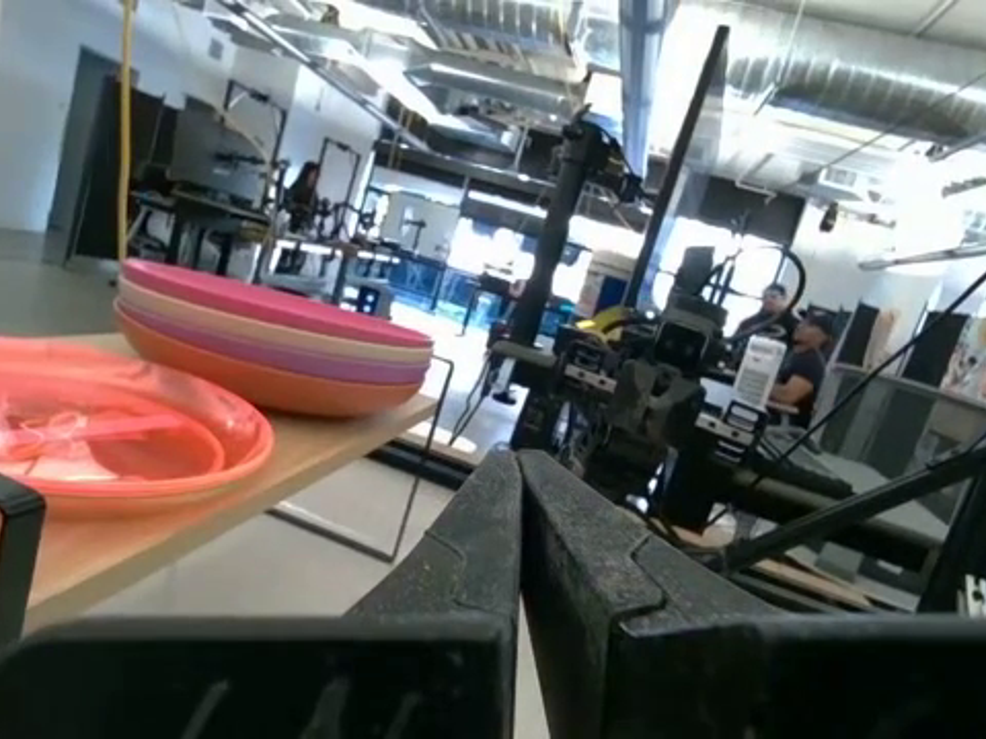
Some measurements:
Horizontally, the orange divided plate at column 280, row 391 is offset from the gripper to the left.
The Euclidean distance from the gripper fingertips to the small translucent orange-red divided plate at column 89, row 421 is 232mm.
Ignoring sideways offset, the orange divided plate at column 280, row 391 is ahead of the fingertips along the gripper's axis by 228mm.
